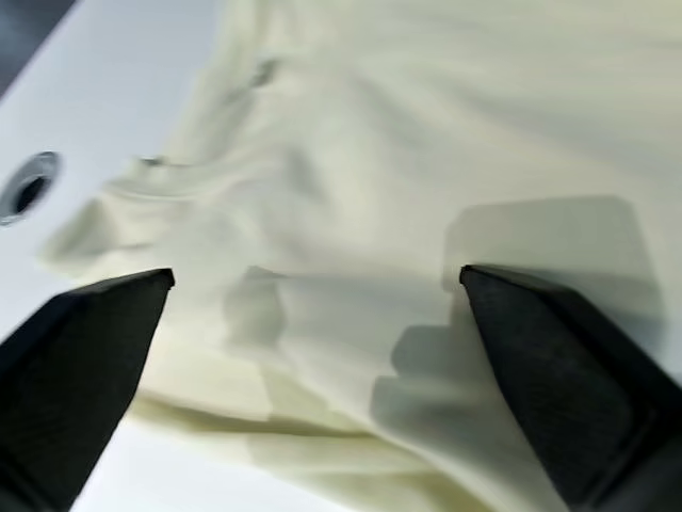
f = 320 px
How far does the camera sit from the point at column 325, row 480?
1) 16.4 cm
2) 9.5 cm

2

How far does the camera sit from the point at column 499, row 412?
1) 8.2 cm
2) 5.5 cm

1

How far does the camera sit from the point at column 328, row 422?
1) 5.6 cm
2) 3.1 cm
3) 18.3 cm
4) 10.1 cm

4

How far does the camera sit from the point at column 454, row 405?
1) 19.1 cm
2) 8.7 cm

2

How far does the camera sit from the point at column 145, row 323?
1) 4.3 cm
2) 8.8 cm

2

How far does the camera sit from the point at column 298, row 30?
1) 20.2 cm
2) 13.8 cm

1

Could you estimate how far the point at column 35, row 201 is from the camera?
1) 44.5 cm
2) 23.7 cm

2

